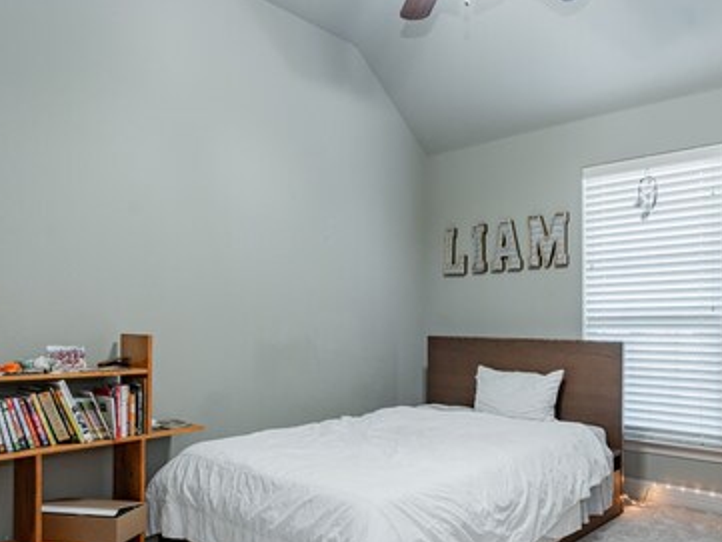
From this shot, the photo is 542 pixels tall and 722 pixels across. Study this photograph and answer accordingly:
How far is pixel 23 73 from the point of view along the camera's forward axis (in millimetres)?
2959

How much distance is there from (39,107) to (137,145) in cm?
43

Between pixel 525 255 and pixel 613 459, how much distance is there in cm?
158

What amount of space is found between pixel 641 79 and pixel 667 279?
47.1 inches

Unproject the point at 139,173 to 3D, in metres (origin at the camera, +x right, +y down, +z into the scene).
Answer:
(-1.09, -0.48, 3.28)

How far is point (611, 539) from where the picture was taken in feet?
9.19

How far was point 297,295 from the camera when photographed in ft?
12.7

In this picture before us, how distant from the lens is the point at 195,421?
11.0 feet

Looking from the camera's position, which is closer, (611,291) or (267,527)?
(267,527)

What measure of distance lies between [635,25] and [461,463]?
2.50m

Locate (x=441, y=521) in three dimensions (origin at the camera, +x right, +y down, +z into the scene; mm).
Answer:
(286, 884, 2019)

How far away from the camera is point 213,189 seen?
3.55m

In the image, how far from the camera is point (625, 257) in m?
3.63

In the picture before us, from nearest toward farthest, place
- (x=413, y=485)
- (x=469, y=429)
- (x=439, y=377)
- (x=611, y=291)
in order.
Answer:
(x=413, y=485) → (x=469, y=429) → (x=611, y=291) → (x=439, y=377)

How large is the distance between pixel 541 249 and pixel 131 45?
2.67 meters

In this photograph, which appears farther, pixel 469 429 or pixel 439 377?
pixel 439 377

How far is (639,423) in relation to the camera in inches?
137

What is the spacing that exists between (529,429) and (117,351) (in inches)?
83.4

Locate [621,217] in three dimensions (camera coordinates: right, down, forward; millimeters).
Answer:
(1673, -344, 3665)

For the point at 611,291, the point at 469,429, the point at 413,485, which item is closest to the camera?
the point at 413,485

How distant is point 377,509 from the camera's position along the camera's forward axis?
1921mm

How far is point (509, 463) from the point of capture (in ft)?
8.01

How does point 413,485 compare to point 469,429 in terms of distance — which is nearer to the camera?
point 413,485
